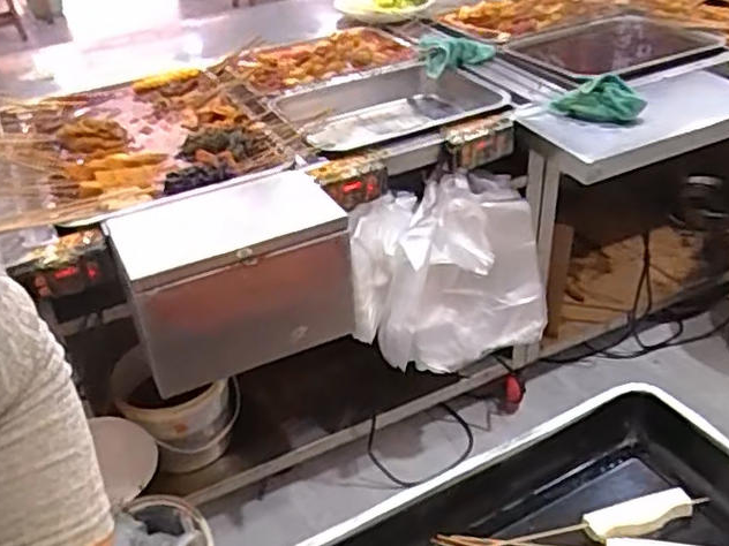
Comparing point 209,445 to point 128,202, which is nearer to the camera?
point 128,202

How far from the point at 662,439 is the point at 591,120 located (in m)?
0.623

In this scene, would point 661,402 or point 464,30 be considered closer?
point 661,402

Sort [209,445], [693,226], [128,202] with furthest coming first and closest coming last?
[693,226] → [209,445] → [128,202]

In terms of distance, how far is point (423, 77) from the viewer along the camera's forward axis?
5.068ft

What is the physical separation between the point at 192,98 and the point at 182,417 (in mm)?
642

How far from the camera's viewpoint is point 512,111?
135.1cm

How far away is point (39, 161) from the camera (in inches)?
49.97

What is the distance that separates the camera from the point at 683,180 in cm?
230.9

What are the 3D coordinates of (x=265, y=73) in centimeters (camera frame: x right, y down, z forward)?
(-21.2, -42.9, 156.8)

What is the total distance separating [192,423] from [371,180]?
0.623 metres

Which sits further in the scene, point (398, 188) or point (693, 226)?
point (693, 226)

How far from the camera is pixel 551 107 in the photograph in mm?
1361

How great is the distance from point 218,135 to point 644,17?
108.8 cm

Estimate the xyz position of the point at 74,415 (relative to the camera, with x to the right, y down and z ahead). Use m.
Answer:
(-0.164, 0.081, 0.412)

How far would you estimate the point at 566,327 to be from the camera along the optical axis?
1.896m

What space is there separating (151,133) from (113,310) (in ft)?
1.253

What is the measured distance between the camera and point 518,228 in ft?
4.523

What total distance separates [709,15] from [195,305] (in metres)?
1.377

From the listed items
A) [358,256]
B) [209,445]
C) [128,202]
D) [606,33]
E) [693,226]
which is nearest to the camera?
[128,202]

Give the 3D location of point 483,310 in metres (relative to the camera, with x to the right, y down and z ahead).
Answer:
(0.234, 0.074, 1.441)

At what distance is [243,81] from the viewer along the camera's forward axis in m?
1.566

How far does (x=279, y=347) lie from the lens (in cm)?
107.8
